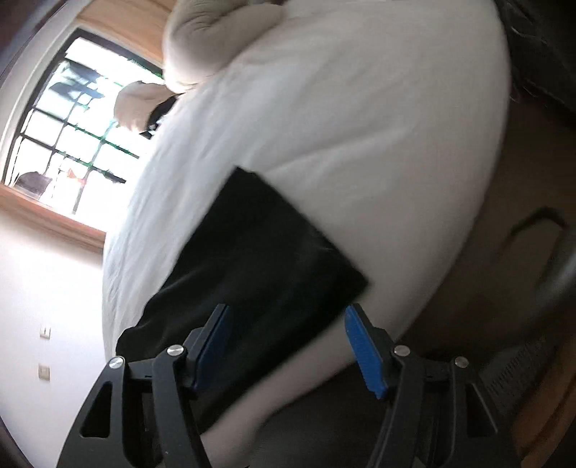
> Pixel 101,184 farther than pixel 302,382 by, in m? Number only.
2.424
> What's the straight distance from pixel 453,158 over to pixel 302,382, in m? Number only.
0.188
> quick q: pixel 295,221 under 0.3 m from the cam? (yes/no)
yes
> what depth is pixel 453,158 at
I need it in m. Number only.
0.112
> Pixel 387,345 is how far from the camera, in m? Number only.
0.079
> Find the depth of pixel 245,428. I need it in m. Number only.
0.147
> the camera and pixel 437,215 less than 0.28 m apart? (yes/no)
yes
